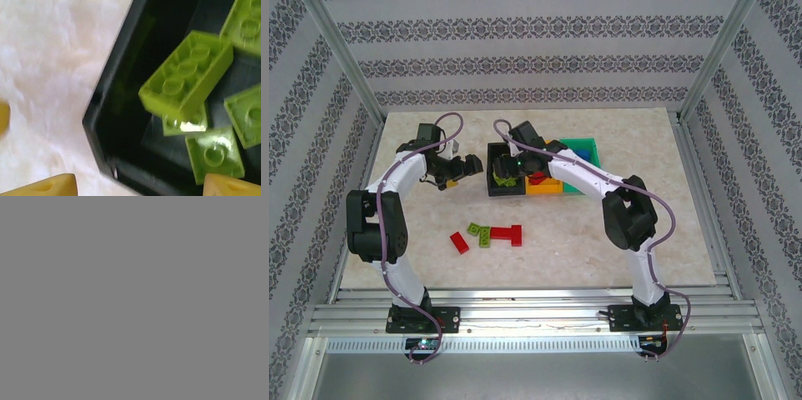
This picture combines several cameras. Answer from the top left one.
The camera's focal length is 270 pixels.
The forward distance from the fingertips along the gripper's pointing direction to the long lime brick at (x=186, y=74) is four inches.
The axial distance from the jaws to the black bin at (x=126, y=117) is three inches.
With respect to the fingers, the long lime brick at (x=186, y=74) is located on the right.
